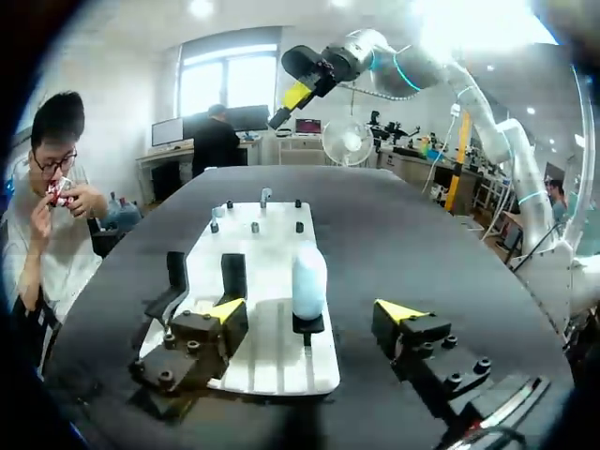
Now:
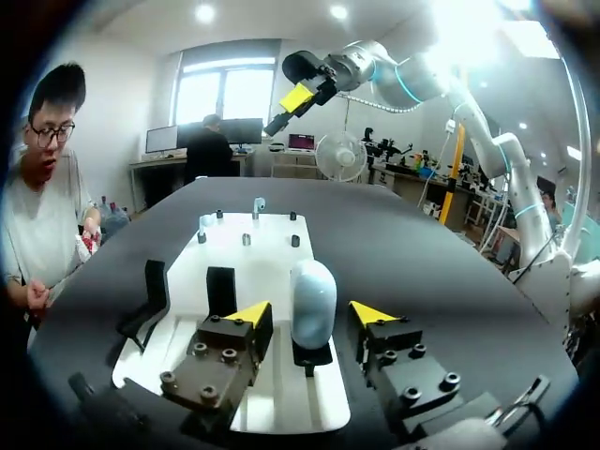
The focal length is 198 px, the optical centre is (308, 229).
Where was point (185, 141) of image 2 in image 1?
[191, 131]
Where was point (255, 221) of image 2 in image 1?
[263, 210]
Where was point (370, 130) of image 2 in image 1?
[377, 113]
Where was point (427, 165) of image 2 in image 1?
[434, 147]
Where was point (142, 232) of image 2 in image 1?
[157, 226]
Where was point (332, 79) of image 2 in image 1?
[329, 74]
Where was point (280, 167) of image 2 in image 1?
[288, 152]
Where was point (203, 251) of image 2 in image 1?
[217, 240]
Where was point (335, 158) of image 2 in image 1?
[341, 143]
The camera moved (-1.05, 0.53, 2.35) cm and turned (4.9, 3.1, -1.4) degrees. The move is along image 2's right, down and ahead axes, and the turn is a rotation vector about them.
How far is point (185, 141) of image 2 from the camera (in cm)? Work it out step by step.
In image 1: (191, 131)
Lens distortion: too large to triangulate
Depth ≈ 199.3 cm
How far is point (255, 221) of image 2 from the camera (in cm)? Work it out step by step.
In image 1: (263, 210)
Lens distortion: small
Without the rotation = (263, 210) rotated by (-4.9, -3.1, 1.4) degrees = (252, 226)
Parallax in y = 226 - 221 = 5 px, too small to triangulate
Depth ≈ 29.6 cm
